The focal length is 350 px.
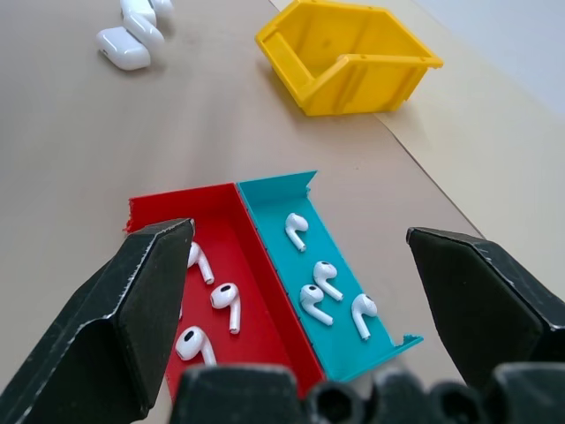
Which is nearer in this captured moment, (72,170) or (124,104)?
(72,170)

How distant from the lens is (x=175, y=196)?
224 mm

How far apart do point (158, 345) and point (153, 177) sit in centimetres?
21.0

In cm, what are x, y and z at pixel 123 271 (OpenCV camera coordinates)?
(-2.9, 1.2, 6.4)

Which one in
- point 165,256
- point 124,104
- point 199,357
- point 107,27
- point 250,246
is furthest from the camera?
point 107,27

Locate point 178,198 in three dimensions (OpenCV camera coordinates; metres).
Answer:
(-0.066, -0.007, 0.227)

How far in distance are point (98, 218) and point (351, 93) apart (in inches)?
10.55

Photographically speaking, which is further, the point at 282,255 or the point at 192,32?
the point at 192,32

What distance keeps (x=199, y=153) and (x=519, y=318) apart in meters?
0.263

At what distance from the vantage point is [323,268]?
0.791ft

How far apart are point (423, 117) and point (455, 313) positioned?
406 mm

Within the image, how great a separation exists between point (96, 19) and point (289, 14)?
206 mm

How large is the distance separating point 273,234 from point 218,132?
11.4 centimetres

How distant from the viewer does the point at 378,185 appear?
332mm

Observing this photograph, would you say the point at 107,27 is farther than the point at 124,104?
Yes

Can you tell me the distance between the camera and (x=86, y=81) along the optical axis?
306 mm

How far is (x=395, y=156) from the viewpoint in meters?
0.369

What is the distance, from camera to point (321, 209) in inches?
11.45

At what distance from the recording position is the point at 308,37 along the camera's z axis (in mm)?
404

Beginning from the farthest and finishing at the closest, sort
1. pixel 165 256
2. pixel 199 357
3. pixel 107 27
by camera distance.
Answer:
pixel 107 27 > pixel 199 357 > pixel 165 256

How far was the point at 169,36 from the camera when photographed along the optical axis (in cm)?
38.5

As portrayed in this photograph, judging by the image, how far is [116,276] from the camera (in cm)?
6.3

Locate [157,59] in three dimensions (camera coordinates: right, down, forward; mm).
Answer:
(-125, -153, 354)
